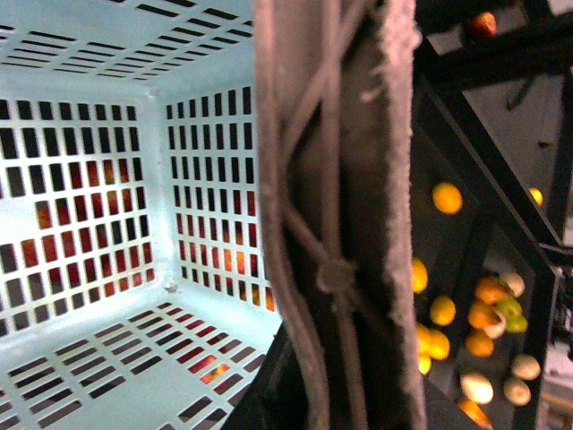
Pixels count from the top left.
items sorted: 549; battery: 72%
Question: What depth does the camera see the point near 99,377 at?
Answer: 9.7 inches

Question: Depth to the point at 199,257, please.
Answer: 13.0 inches

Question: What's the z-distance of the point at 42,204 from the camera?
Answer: 10.3 inches

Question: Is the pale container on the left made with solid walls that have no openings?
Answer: No

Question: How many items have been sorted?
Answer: 549 items have been sorted.

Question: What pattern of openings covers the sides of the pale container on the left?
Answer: A grid of rectangular slots

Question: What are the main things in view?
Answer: A pale slotted basket, a brown gripper part, and orange, yellow and whitish round items

